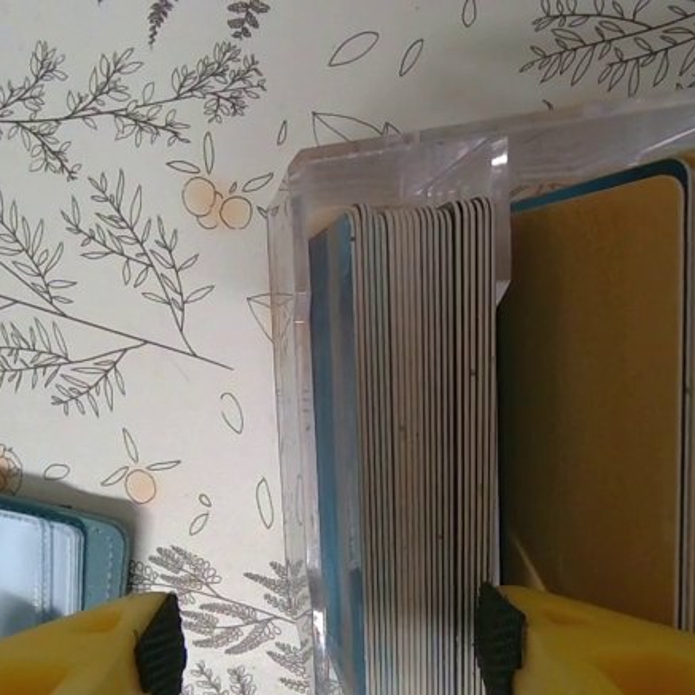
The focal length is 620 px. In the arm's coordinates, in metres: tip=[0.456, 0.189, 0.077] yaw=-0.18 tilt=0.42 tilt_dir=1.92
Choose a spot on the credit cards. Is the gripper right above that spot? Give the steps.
Credit cards: at (422, 462)
Where the gripper would land: (335, 606)
Error right in the picture ≈ 0.014 m
Error up in the picture ≈ 0.024 m
Picture right, in the arm's axes = (cos(yaw), sin(yaw)) = (cos(-0.18), sin(-0.18)) = (0.984, -0.179)
Picture up, in the arm's axes = (-sin(yaw), cos(yaw)) = (0.179, 0.984)
Move = error right × picture right + error up × picture up = 0.014 × (0.984, -0.179) + 0.024 × (0.179, 0.984) = (0.018, 0.021) m
Target = tip + move = (0.456, 0.189) + (0.018, 0.021) = (0.474, 0.210) m
Length of the move = √(0.018² + 0.021²) = 0.028 m
Lined up (within 0.02 m)? 0.028 ≥ 0.02, so no
